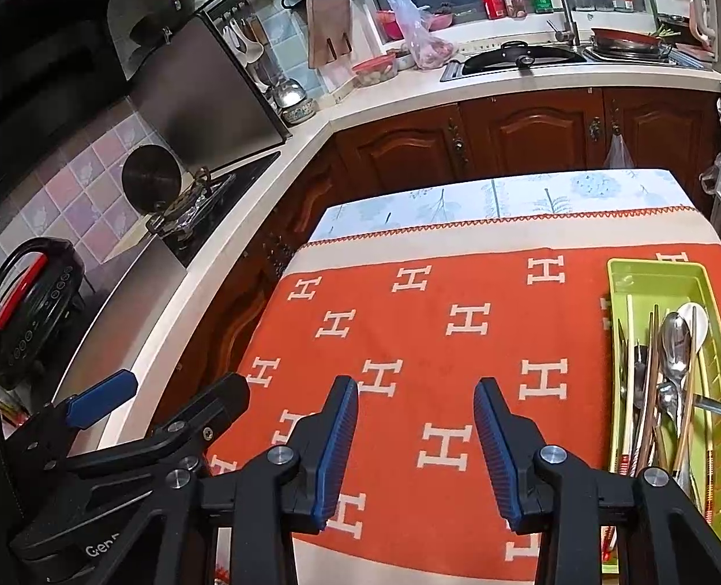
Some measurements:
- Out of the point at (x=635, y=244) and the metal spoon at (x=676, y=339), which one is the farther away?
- the point at (x=635, y=244)
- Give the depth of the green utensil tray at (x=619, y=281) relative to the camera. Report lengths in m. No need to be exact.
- around 0.31 m
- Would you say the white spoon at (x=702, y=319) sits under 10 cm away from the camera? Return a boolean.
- false
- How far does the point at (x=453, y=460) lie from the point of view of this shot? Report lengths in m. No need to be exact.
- around 0.29 m
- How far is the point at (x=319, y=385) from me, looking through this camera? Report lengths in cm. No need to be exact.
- around 41 cm
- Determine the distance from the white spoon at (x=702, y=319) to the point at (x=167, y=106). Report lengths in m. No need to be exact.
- around 1.25 m
